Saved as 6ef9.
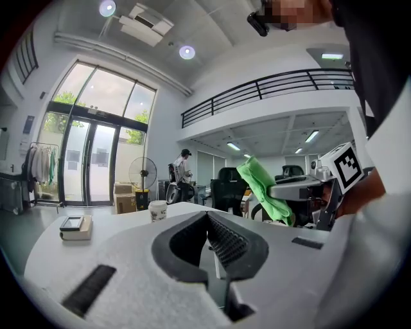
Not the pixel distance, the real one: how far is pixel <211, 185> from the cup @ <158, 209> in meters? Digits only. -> 0.81
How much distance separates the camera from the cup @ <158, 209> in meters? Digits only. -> 0.38
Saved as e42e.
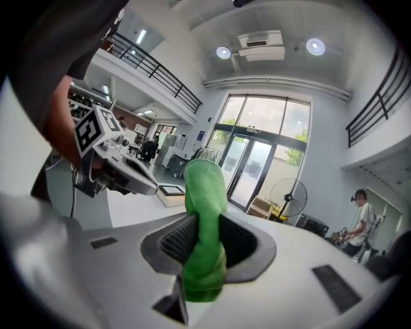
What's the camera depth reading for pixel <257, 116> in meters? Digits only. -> 3.27
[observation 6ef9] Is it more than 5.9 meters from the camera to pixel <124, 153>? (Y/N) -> N
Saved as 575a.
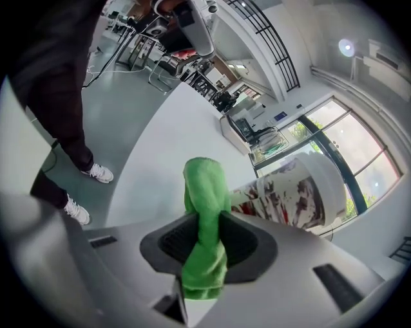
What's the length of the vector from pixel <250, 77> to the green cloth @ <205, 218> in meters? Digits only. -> 6.93
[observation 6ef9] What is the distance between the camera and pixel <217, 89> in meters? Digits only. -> 3.06
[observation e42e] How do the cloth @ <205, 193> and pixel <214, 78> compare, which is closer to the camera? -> cloth @ <205, 193>
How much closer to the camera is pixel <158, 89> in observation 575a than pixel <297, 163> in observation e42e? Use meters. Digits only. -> 0.81
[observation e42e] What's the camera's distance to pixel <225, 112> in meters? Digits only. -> 4.08
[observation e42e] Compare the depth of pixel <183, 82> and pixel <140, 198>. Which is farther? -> pixel <183, 82>
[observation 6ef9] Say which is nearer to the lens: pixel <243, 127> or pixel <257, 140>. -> pixel <243, 127>
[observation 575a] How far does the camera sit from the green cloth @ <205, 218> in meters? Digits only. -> 0.10
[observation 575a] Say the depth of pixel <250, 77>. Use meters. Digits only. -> 4.12
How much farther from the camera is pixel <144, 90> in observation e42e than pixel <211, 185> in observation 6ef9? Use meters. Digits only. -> 1.29
